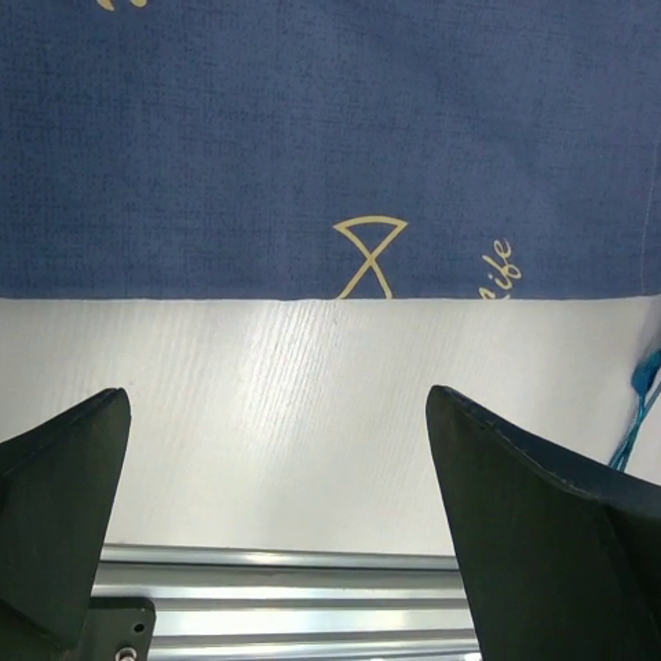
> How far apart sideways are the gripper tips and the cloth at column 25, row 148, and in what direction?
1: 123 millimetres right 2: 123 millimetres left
2
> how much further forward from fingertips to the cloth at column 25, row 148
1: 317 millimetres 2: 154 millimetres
2
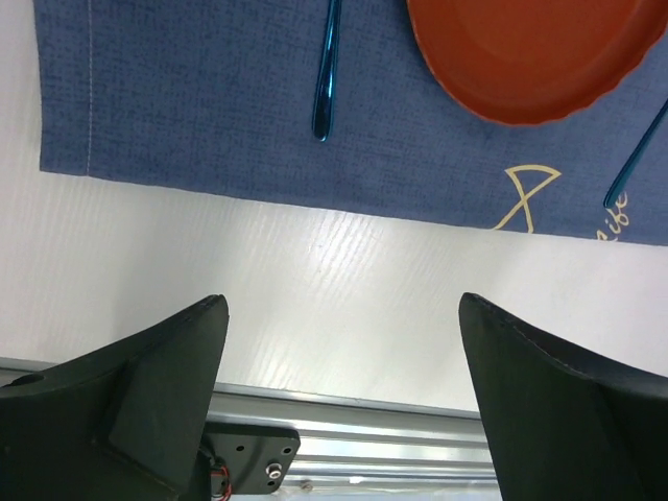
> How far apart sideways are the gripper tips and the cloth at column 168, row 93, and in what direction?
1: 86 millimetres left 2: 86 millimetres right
1
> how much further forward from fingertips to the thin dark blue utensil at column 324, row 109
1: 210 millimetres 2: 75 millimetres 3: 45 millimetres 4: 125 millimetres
4
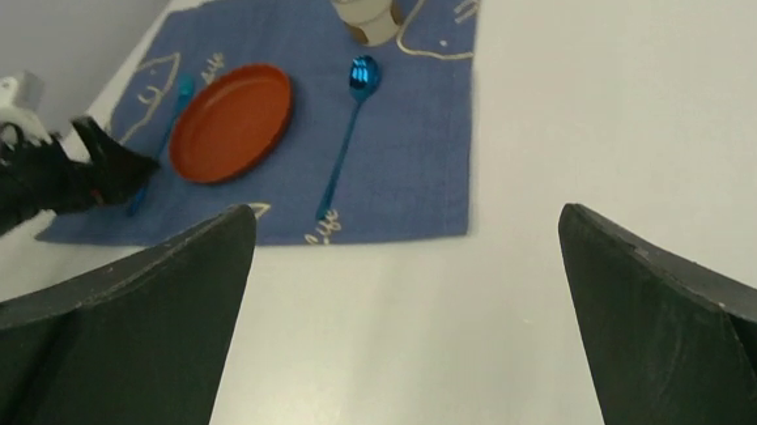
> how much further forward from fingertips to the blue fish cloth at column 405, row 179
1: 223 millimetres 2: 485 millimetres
1
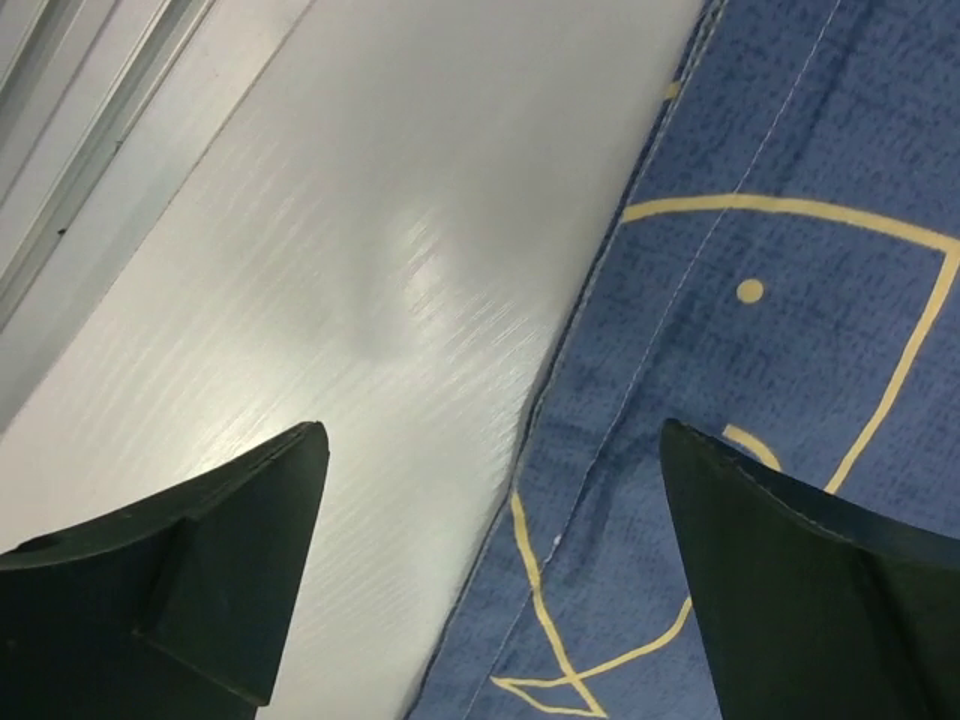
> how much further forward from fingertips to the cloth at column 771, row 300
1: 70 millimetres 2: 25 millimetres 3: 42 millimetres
2
